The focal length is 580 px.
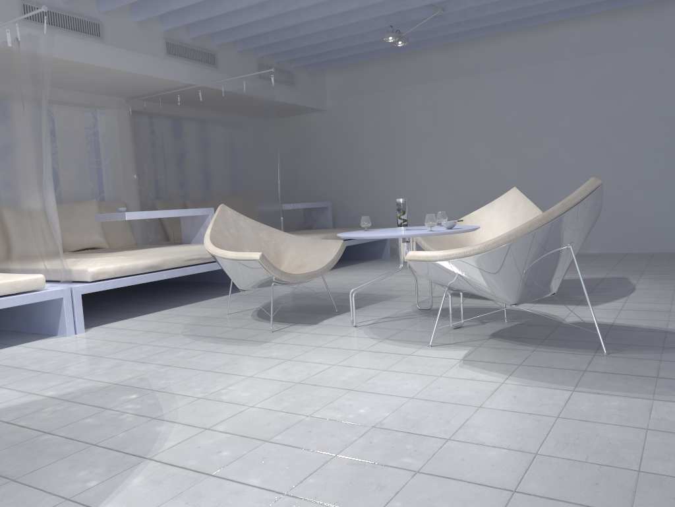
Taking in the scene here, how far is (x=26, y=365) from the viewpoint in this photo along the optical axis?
115 inches

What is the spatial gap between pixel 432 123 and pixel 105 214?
4.10 m

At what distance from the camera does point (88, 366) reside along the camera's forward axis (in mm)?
2833

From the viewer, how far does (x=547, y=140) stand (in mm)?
6608

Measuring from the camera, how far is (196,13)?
5320 millimetres

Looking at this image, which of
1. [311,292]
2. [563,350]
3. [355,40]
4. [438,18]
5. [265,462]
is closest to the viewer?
[265,462]

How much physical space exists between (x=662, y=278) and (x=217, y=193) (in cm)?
400

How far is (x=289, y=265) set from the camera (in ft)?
13.0

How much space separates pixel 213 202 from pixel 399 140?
279 cm

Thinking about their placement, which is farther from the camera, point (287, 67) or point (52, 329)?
point (287, 67)

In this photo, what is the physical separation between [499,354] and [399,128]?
17.5ft

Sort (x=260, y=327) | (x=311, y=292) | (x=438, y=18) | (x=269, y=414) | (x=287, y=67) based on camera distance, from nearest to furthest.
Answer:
(x=269, y=414), (x=260, y=327), (x=311, y=292), (x=438, y=18), (x=287, y=67)

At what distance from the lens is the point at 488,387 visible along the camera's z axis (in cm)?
216

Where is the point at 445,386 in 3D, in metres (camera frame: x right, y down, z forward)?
(0.41, 0.50, 2.21)

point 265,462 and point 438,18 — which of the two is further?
point 438,18

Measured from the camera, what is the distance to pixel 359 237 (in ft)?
10.3

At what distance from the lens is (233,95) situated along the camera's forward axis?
5.59 metres

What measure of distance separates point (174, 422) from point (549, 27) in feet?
20.2

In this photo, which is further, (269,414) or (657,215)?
(657,215)

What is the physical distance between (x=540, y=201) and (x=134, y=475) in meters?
5.99

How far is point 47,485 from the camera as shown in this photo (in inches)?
62.3

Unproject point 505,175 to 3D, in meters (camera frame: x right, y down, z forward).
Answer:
(1.98, -0.91, 6.89)

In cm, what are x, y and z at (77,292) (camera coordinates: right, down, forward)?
(-162, 24, 364)
